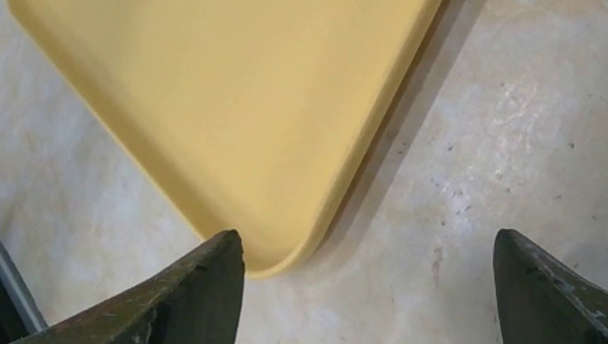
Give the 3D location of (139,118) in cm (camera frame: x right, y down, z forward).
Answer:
(-7.5, -2.5, 29.8)

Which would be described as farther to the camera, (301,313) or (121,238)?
(121,238)

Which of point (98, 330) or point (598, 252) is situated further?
point (598, 252)

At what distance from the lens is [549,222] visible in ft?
0.511

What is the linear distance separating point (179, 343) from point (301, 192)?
0.118 metres

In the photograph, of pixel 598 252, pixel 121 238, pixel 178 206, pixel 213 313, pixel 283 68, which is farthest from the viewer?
pixel 121 238

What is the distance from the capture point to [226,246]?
0.134 meters

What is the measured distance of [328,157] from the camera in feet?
0.689

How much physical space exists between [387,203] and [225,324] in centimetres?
7.8

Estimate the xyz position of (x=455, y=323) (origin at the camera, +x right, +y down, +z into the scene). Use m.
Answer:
(0.044, 0.044, 0.174)

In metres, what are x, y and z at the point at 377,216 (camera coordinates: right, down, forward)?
(0.024, 0.014, 0.197)

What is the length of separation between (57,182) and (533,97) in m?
0.278

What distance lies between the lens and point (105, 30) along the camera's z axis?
0.328m

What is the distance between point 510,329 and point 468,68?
8.1 centimetres

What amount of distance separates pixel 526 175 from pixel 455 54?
0.043m

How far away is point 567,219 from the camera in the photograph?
6.00 inches

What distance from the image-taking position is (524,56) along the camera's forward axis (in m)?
0.164

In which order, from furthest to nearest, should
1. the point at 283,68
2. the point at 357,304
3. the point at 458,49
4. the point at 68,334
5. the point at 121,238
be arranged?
the point at 121,238, the point at 283,68, the point at 357,304, the point at 458,49, the point at 68,334

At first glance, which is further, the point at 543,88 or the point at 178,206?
the point at 178,206

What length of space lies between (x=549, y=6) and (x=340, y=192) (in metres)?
0.084

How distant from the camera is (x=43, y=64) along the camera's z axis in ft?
1.254

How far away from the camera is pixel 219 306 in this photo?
127 mm

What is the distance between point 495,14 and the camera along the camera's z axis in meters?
0.171
